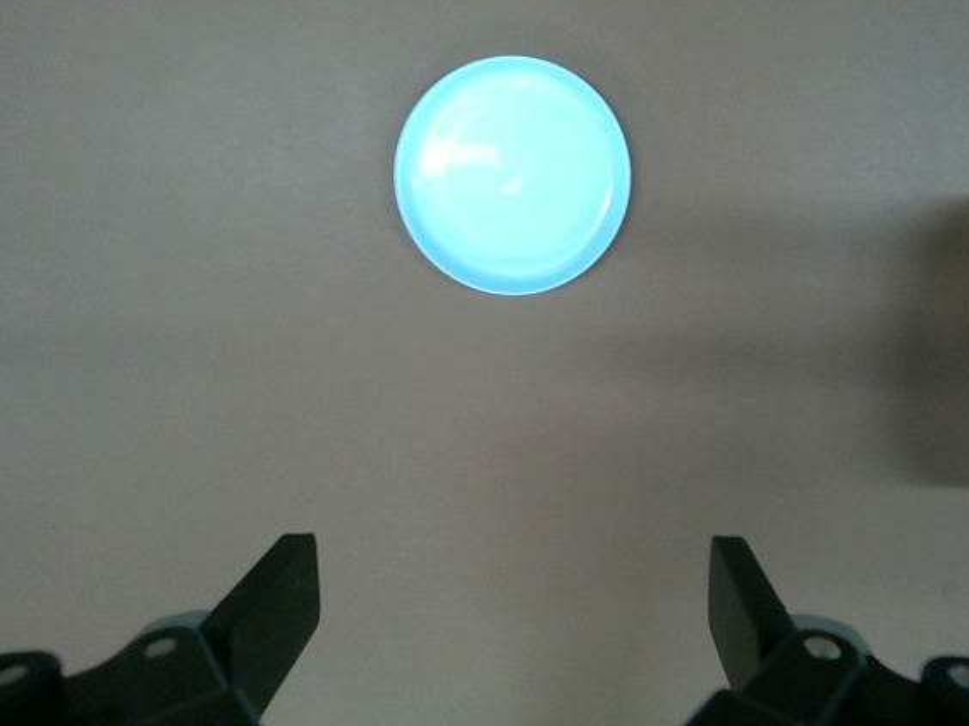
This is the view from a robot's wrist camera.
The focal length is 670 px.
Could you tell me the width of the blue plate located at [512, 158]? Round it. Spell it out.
nineteen centimetres
